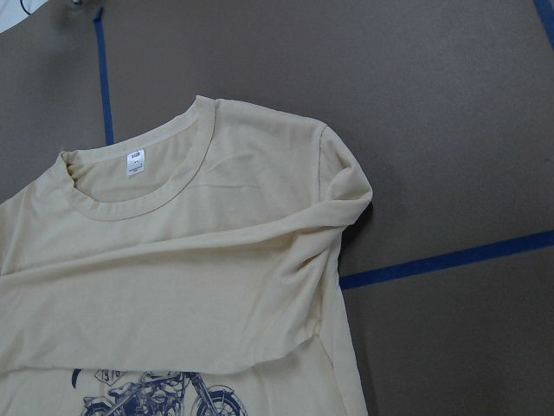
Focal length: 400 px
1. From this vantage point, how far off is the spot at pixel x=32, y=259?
~425 millimetres.
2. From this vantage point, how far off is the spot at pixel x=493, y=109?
~292 millimetres.
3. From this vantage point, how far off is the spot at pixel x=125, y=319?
~365 millimetres.
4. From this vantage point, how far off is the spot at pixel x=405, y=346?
~285 millimetres.
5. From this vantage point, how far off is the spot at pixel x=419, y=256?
~292 millimetres.
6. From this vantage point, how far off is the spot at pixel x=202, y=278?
~351 millimetres.
